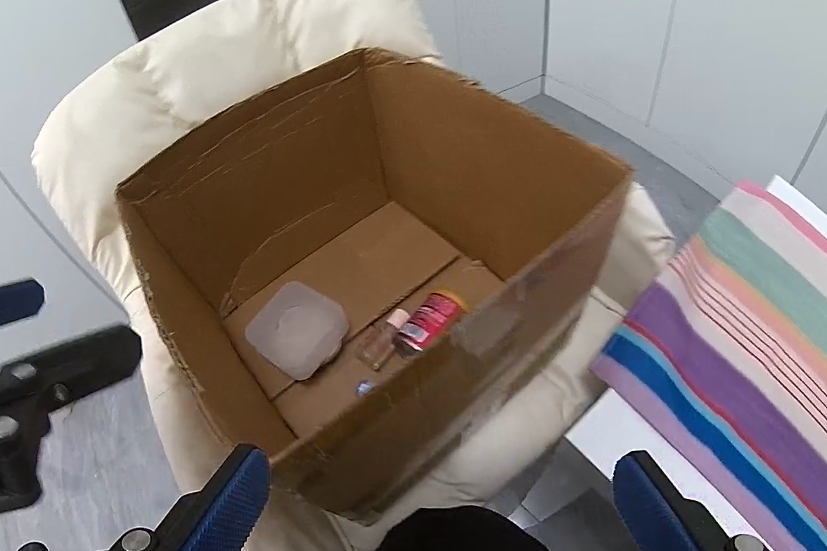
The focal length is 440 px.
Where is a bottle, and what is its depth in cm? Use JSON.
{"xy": [375, 347], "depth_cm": 42.4}
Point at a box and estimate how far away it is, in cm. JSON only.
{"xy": [372, 179], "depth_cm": 48.8}
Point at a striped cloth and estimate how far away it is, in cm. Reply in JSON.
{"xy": [739, 353], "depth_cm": 34.6}
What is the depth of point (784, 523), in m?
0.26
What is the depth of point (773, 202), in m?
0.44
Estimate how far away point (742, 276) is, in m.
0.39
